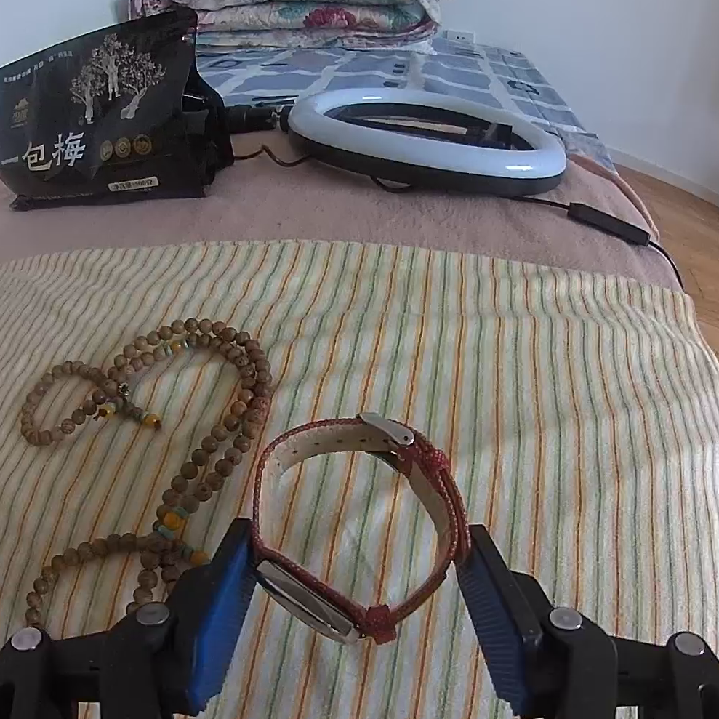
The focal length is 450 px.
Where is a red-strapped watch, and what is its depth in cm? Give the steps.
Location: (400, 446)
Opposite edges: (279, 602), (422, 436)
Apparent size = √((422 - 279)² + (602 - 436)²) = 219 px
True size ≈ 5.9 cm
Distance = focal length × true size / apparent size = 450 × 5.9 / 219 = 12.1 cm
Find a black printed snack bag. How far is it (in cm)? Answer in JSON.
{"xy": [110, 115], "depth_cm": 24.9}
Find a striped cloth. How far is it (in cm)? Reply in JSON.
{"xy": [578, 403], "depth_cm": 18.3}
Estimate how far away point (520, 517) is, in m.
0.16
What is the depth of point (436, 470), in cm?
11.7
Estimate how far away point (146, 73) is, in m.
0.23
